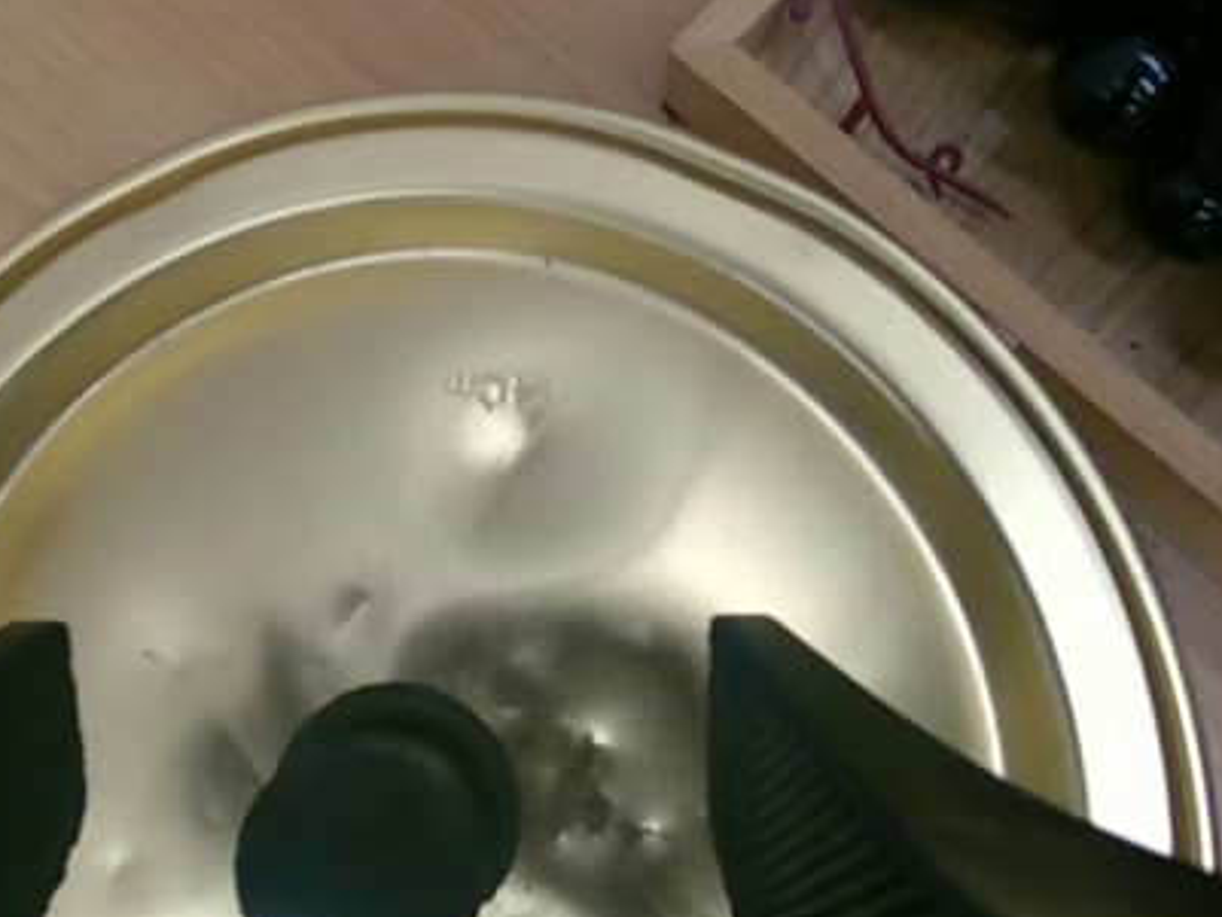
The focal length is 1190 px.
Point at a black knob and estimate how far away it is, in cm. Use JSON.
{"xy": [382, 839], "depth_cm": 11.1}
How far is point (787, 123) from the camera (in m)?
0.194
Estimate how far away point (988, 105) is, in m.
0.207
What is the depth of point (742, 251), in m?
0.143
